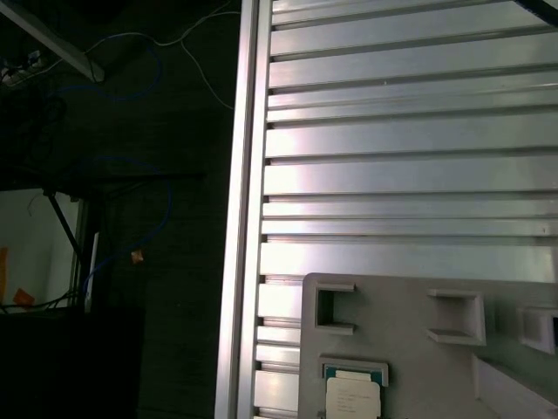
- How far does the cpu at x=353, y=401 lie from the point of view of this shot?
- The cpu at x=353, y=401 sits about 0.308 metres away.
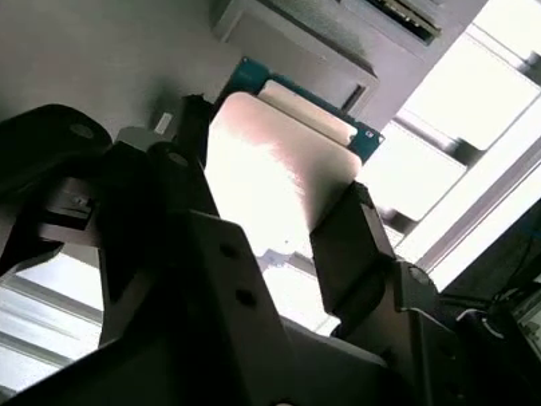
- How far does the point at x=293, y=186 lie from the point of view of this shot?
- The point at x=293, y=186 sits about 0.147 metres away.
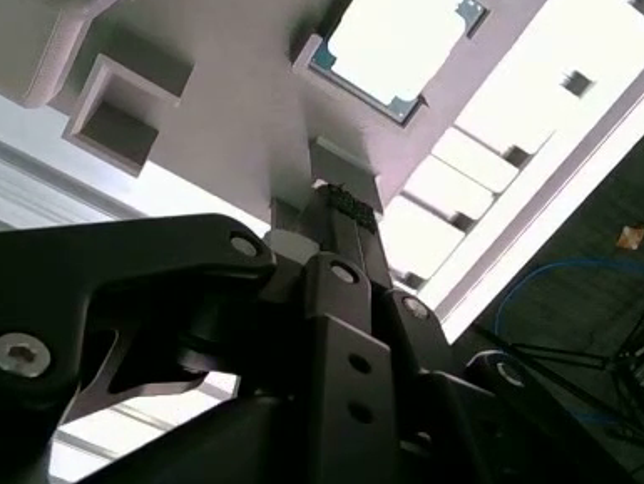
- How far does the cpu at x=400, y=34 lie from the point of view of this shot?
- The cpu at x=400, y=34 sits about 0.262 metres away.
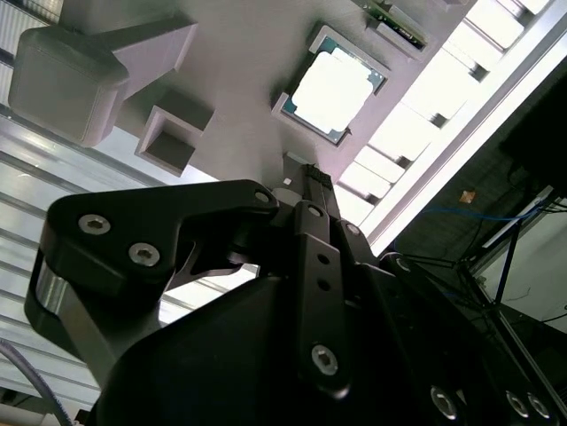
- How far does the plate at x=239, y=80 lie from the point of view of this shot?
- The plate at x=239, y=80 sits about 0.241 metres away.
